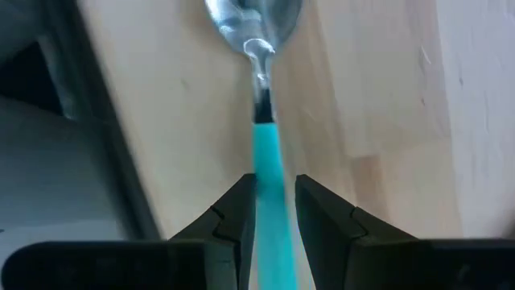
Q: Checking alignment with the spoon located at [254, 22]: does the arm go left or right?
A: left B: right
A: A
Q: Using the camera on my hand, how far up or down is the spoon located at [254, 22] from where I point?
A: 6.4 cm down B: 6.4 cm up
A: B
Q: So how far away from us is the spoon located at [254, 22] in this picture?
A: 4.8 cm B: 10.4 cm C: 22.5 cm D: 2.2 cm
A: B
